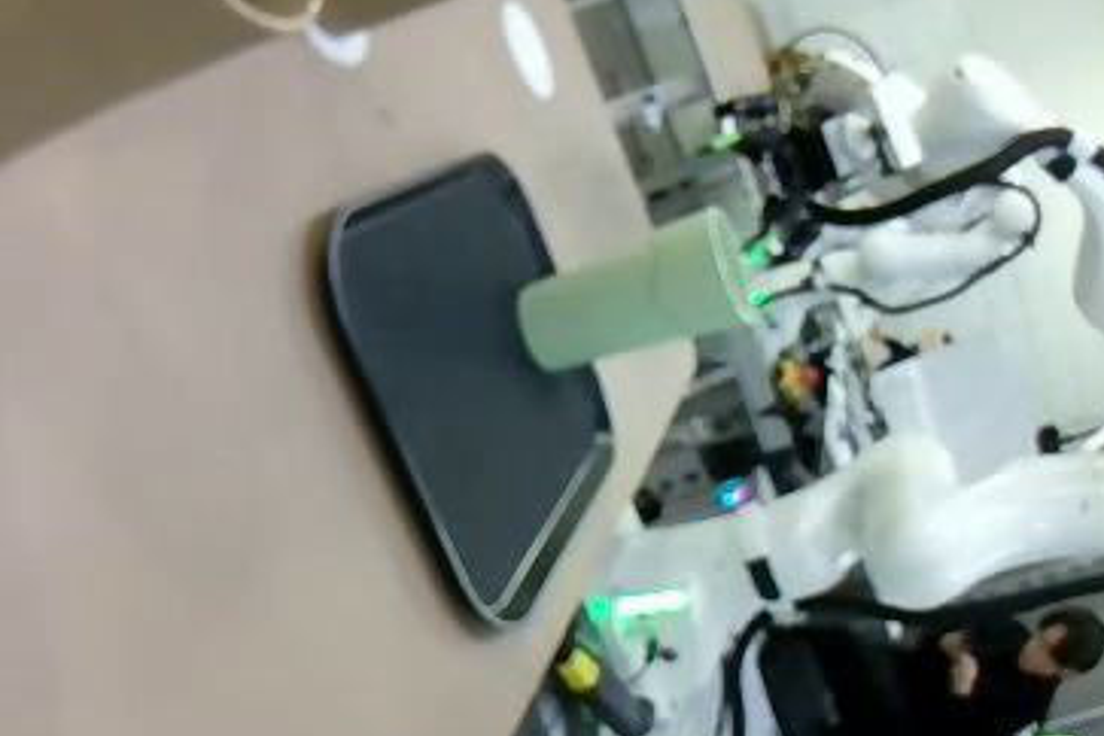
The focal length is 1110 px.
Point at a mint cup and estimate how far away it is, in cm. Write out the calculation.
Pixel: (679, 287)
Endpoints: (521, 321), (739, 264)
Size in the image = √((739 − 521)² + (321 − 264)²) = 225 px
Actual size ≈ 16.4 cm
Distance from the camera = focal length × actual size ÷ size in the image = 1110 × 16.4 ÷ 225 = 80.9 cm
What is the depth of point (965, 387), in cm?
270.9
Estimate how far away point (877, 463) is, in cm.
114.0
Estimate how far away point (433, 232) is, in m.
0.715
